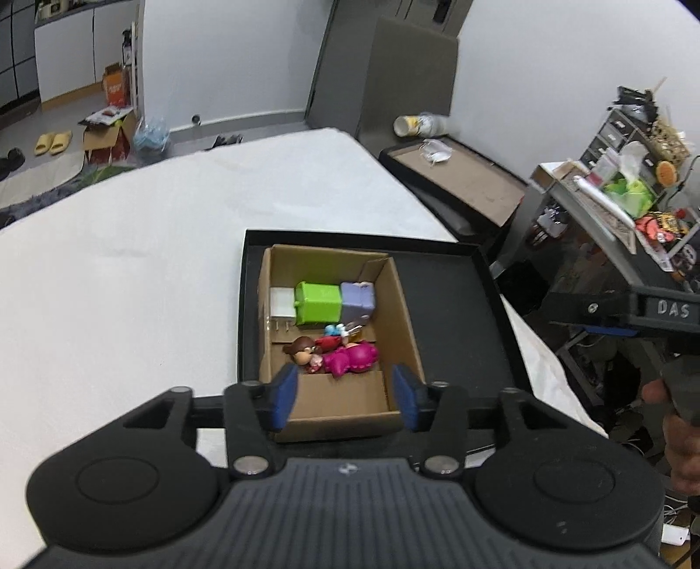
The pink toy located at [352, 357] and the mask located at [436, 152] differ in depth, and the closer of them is the pink toy.
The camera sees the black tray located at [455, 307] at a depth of 516 millimetres.
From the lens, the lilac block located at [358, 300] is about 412 millimetres away.
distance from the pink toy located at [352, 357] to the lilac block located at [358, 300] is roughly 73 millimetres
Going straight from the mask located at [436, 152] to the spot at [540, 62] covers 469 millimetres.
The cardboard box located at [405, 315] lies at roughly 357 millimetres from the camera.
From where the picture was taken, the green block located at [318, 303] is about 391 millimetres away.
